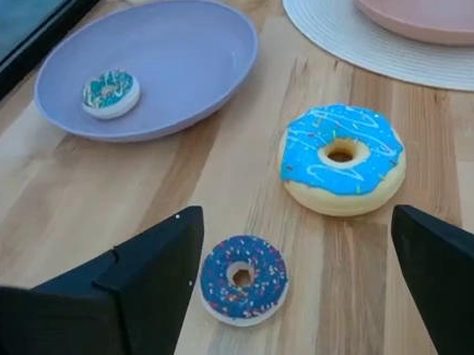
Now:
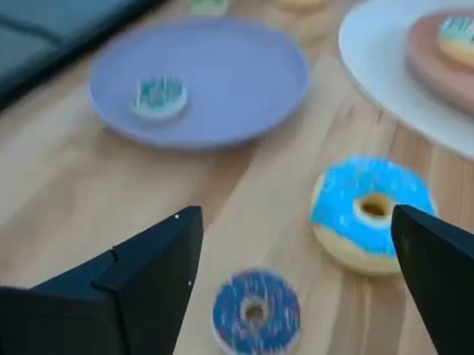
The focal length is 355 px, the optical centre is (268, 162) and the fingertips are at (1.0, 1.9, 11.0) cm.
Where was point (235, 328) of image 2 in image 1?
[223, 295]
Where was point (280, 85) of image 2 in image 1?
[230, 55]
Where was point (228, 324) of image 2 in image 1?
[217, 293]
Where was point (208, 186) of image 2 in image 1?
[178, 167]
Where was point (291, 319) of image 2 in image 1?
[276, 275]
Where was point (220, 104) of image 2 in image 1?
[173, 86]
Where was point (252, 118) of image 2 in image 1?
[206, 93]
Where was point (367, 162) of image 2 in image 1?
[327, 111]
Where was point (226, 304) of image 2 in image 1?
[212, 273]
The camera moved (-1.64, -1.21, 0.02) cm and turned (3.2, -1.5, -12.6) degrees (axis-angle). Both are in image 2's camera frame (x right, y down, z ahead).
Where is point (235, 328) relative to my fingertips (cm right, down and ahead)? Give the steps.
In image 1: (223, 295)
Lens distortion: small
With the camera's turn undone = (223, 295) rotated by (-3.2, 1.5, 12.6) degrees = (201, 305)
Parallax in x = 201 - 235 = -34 px
Pixels from centre = 201 - 268 = -67 px
Depth = (focal length · move right - pixels from centre · move ahead) / parallax = (355 · (-1.64) - (-67) · 0.02) / (-34) = (-582.2 - (-1.34)) / (-34) = -580.86 / (-34) = 17.1 cm
Right of the camera = (x - centre x) · depth / focal length = (235 - 268) · 17.1 / 355 = -1.6 cm
Down from the camera = (y - centre y) · depth / focal length = (328 - 162) · 17.1 / 355 = 8.0 cm
From the fingertips = (right, down, depth) - fingertips = (-1.6, 8.0, 17.1) - (1.0, 1.9, 11.0) = (-2.6, 6.1, 6.1) cm
Is that point where the fingertips would close? no
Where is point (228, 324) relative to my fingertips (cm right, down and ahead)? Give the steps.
In image 1: (217, 293)
Lens distortion: small
With the camera's turn undone = (217, 293) rotated by (-3.2, 1.5, 12.6) degrees = (195, 302)
Parallax in x = 195 - 228 = -33 px
Pixels from centre = 195 - 268 = -73 px
Depth = (focal length · move right - pixels from centre · move ahead) / parallax = (355 · (-1.64) - (-73) · 0.02) / (-33) = (-582.2 - (-1.46)) / (-33) = -580.74 / (-33) = 17.6 cm
Right of the camera = (x - centre x) · depth / focal length = (228 - 268) · 17.6 / 355 = -2.0 cm
Down from the camera = (y - centre y) · depth / focal length = (324 - 162) · 17.6 / 355 = 8.0 cm
From the fingertips = (right, down, depth) - fingertips = (-2.0, 8.0, 17.6) - (1.0, 1.9, 11.0) = (-3.0, 6.1, 6.6) cm
Is that point where the fingertips would close? no
